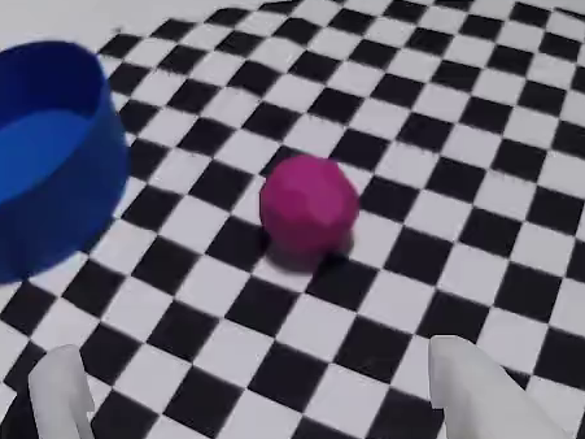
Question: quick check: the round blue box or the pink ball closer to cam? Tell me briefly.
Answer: It looks like the pink ball is nearer.

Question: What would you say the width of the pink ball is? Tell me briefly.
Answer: Roughly 3.2 cm.

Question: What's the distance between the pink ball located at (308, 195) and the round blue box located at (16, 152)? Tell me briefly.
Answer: Estimated: 15.5 cm.

